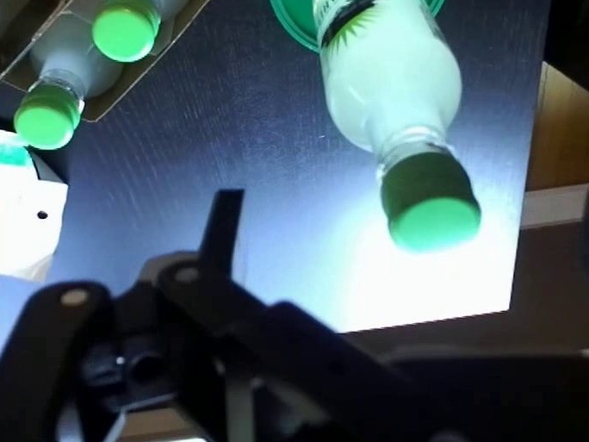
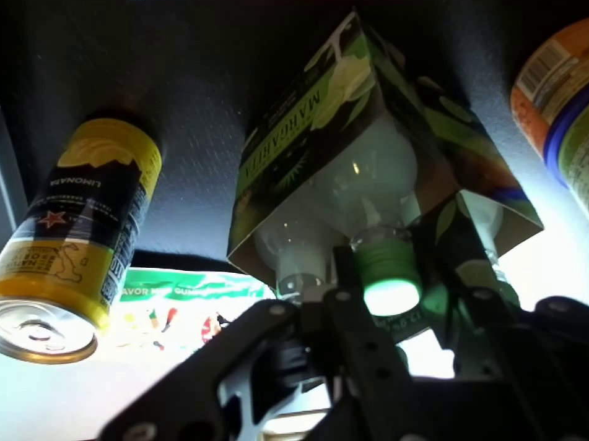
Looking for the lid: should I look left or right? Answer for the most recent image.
left
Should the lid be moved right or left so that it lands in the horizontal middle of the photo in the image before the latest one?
left
